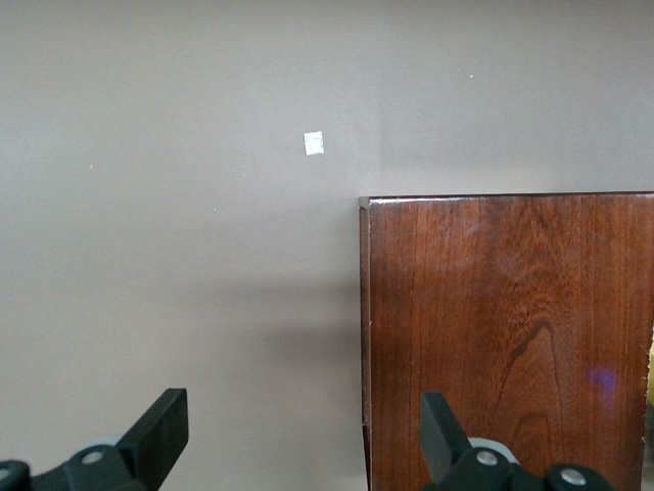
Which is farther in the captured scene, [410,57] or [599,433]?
[410,57]

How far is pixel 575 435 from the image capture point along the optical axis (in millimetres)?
367

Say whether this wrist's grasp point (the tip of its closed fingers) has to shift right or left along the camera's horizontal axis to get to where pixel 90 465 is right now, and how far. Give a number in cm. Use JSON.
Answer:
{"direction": "left", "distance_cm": 5.4}

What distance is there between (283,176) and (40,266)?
1.232 feet

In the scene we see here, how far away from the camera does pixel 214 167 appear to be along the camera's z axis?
21.38 inches

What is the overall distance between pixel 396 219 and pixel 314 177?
0.743 ft

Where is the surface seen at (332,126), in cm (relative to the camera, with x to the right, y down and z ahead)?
(0.3, -16.7, 53.4)

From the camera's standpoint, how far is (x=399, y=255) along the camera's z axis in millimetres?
348

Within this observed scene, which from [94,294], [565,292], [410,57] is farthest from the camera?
[94,294]

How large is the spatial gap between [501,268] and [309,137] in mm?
310

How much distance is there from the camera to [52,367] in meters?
0.58

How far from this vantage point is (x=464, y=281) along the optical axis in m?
0.35

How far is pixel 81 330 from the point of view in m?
0.58

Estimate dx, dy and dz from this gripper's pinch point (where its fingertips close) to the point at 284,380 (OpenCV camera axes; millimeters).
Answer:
(-57, 129, 417)

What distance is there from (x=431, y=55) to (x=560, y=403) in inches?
17.14

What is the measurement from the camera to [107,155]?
543 millimetres

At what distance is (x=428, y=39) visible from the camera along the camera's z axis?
51.7cm

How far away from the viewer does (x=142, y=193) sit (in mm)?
549

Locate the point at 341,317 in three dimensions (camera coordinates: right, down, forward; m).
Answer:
(0.017, 0.097, 0.568)

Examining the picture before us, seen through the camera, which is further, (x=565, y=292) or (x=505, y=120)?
(x=505, y=120)

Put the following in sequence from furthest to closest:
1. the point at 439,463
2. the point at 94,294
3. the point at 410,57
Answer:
the point at 94,294
the point at 410,57
the point at 439,463

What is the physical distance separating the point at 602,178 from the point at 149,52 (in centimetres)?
63.7

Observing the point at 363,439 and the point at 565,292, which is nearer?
the point at 565,292

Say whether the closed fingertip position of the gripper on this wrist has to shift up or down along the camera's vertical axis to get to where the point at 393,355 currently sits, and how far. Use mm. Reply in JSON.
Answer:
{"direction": "down", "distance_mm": 34}

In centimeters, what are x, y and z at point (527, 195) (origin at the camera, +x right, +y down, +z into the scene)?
(17.0, -4.7, 33.9)

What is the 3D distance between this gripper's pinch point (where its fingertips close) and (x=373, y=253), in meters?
0.20

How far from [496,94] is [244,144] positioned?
1.130ft
